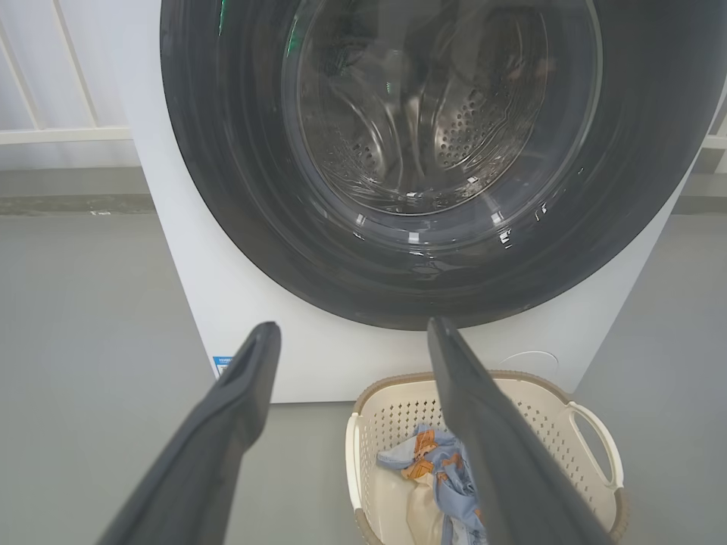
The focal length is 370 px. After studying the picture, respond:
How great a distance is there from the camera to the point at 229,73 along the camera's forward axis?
30.7 centimetres

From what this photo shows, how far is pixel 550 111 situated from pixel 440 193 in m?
0.141

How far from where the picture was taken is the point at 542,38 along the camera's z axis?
1.115ft

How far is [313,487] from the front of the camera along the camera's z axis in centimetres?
50.6

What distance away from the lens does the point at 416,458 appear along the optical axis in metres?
0.503

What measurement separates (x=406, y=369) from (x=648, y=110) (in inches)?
16.42

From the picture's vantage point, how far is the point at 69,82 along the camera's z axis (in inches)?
38.98

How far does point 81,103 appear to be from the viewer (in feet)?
3.361

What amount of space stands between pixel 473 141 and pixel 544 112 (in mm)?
76

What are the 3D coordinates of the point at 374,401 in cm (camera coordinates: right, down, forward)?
(1.3, 16.5, 48.2)

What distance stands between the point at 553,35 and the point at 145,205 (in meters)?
1.197

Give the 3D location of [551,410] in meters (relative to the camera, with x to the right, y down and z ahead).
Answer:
(0.241, 0.178, 0.482)

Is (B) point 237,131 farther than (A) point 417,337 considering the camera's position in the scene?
No

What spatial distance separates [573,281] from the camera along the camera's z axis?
1.350ft

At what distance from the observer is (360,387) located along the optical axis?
1.882 ft

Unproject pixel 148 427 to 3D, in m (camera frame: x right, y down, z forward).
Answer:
(-0.330, 0.238, 0.571)

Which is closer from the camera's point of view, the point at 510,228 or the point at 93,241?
the point at 510,228

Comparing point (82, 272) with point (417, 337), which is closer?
point (417, 337)

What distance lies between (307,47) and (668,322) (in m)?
0.900

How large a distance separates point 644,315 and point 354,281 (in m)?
0.742

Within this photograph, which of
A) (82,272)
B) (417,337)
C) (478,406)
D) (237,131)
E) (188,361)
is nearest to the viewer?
(478,406)

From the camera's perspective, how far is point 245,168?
350mm

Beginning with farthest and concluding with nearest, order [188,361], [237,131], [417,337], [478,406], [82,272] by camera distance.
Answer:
[82,272] > [188,361] > [417,337] > [237,131] > [478,406]
